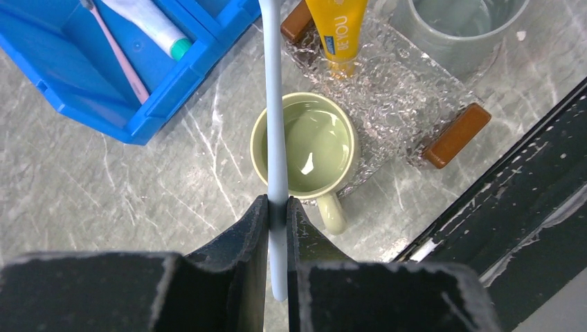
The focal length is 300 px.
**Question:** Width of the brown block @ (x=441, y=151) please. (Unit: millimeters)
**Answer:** About 19 mm.

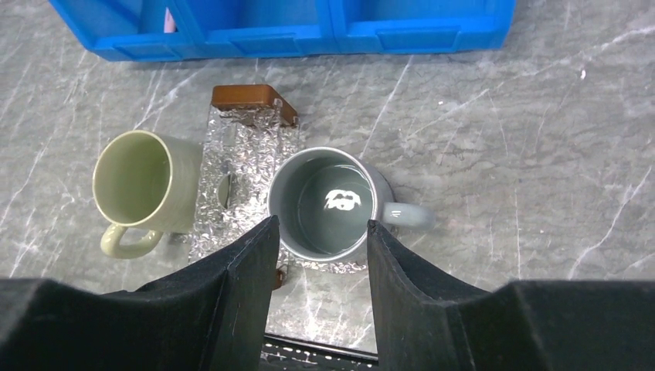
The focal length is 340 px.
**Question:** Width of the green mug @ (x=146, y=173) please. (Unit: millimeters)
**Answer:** About 97 mm.

